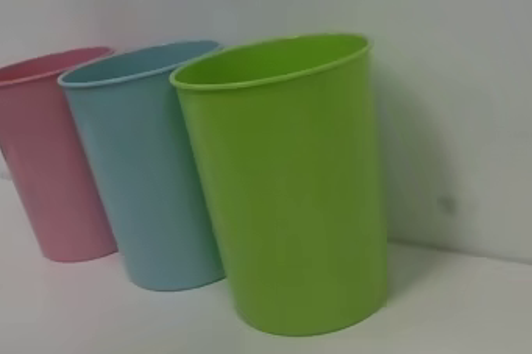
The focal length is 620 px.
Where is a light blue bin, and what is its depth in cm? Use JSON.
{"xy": [136, 139], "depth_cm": 55.4}
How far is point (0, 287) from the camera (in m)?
0.71
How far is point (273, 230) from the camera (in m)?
0.48
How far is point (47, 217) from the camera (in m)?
0.71
